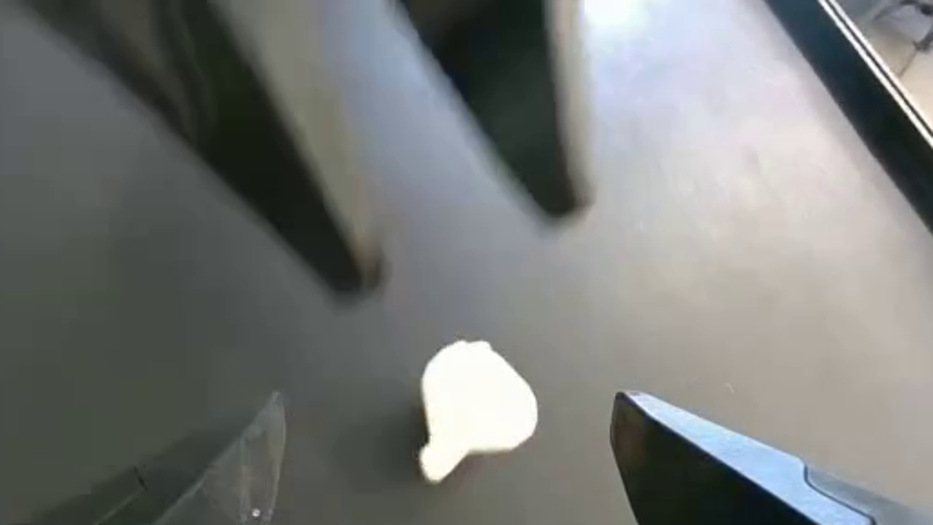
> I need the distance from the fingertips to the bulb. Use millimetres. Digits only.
59
